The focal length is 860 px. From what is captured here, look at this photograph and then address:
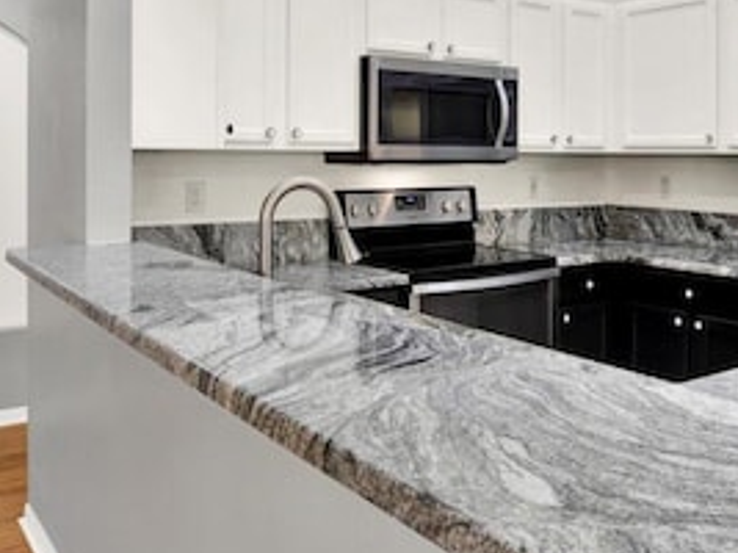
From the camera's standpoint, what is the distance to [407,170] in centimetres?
409

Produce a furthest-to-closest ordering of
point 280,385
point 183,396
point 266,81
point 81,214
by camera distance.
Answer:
point 266,81, point 81,214, point 183,396, point 280,385

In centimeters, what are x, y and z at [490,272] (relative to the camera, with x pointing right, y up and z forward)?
(51, 2, 353)

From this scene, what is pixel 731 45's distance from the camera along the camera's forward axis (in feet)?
12.3

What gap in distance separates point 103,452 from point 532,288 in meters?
1.96

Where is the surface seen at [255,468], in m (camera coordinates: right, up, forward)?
(-0.17, -0.29, 1.41)

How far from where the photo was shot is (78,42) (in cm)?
270

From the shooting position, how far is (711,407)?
943mm

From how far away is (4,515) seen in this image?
3594 mm

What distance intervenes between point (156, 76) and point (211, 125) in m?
0.27

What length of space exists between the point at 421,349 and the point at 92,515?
5.06ft

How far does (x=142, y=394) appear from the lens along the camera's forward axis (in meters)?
1.99

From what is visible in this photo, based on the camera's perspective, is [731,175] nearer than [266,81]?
No

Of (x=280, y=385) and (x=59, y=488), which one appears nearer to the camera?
(x=280, y=385)

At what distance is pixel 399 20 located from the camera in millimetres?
3647

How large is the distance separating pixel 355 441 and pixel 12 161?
14.2 feet

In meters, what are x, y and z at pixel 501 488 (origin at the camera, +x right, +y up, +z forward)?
(0.12, -0.18, 0.75)

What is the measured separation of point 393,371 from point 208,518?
64cm

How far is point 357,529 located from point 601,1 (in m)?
4.08

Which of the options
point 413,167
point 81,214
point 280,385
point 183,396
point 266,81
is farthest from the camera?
point 413,167

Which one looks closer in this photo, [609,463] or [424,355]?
[609,463]

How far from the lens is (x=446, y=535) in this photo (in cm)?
72

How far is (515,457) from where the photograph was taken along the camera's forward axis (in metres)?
0.83
